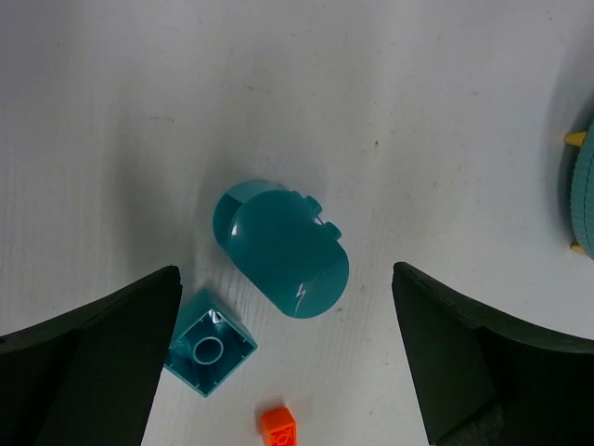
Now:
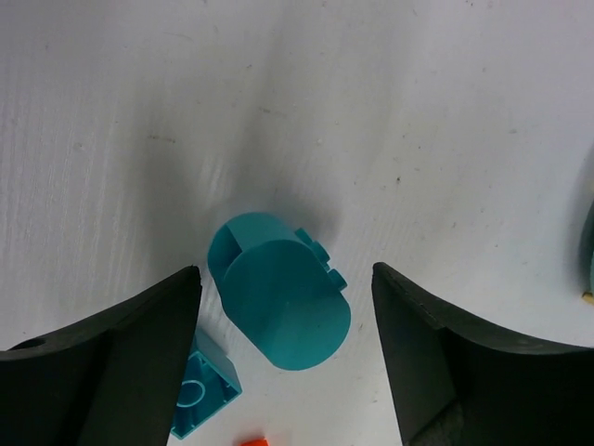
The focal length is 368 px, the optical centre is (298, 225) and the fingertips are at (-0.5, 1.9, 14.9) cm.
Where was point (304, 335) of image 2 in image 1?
[309, 283]
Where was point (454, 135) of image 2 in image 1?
[421, 99]
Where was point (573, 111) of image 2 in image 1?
[525, 71]
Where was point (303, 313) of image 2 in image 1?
[305, 261]
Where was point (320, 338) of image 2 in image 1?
[323, 285]
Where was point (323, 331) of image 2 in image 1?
[325, 278]
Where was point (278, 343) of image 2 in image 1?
[286, 292]
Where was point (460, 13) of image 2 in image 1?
out of view
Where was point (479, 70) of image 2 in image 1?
[434, 39]
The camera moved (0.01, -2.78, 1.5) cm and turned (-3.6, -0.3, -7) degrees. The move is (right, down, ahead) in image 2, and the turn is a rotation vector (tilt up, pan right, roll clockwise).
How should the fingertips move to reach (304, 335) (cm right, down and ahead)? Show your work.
Match in image 1: (309, 283)
Lens distortion: small
Without the rotation = (309, 283) rotated by (3.6, 0.3, 7) degrees = (305, 261)
Shift in y = 261 - 335 = -74 px
Pixels from centre = 261 - 225 = 36 px
Depth = (focal length * move down - pixels from centre * move ahead) / shift = (368 * (-2.78) - 36 * 1.5) / (-74) = (-1023.04 - 54) / (-74) = -1077.04 / (-74) = 14.6 cm
Right of the camera = (x - centre x) * depth / focal length = (304 - 298) * 14.6 / 368 = 0.2 cm
Down from the camera = (y - centre y) * depth / focal length = (335 - 225) * 14.6 / 368 = 4.4 cm
From the fingertips = (right, down, depth) - fingertips = (0.2, 4.4, 14.6) - (-0.5, 1.9, 14.9) = (0.7, 2.5, -0.3) cm
Between the fingers? maybe
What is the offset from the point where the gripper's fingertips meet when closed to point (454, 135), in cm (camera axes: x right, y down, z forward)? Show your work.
Match in image 1: (421, 99)
Lens distortion: small
Without the rotation = (421, 99) rotated by (3.6, 0.3, 7) degrees = (442, 89)
Shift in y = 89 - 135 = -46 px
Pixels from centre = 89 - 225 = -136 px
Depth = (focal length * move down - pixels from centre * move ahead) / shift = (368 * (-2.78) - (-136) * 1.5) / (-46) = (-1023.04 - (-204)) / (-46) = -819.04 / (-46) = 17.8 cm
Right of the camera = (x - centre x) * depth / focal length = (454 - 298) * 17.8 / 368 = 7.5 cm
Down from the camera = (y - centre y) * depth / focal length = (135 - 225) * 17.8 / 368 = -4.4 cm
From the fingertips = (right, down, depth) - fingertips = (7.5, -4.4, 17.8) - (-0.5, 1.9, 14.9) = (8.0, -6.3, 2.9) cm
Between the fingers? no
